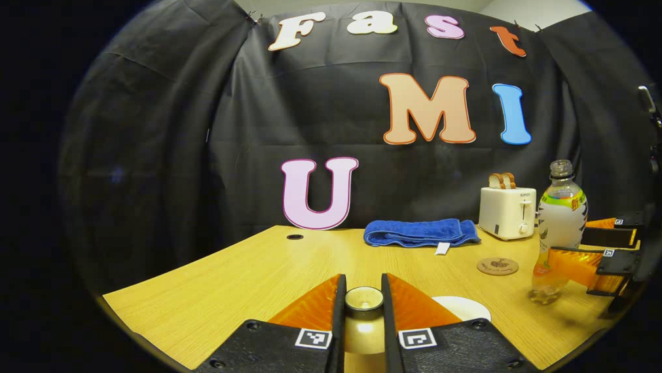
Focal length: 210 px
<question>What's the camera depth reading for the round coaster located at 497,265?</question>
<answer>320 mm</answer>
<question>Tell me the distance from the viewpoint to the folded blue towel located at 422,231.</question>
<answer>592 mm</answer>
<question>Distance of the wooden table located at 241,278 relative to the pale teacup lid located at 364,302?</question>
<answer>331 mm</answer>
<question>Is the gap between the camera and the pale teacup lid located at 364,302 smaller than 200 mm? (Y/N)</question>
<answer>Y</answer>
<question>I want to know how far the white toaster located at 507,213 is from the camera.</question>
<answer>463 mm</answer>
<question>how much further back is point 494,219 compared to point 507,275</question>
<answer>274 mm</answer>
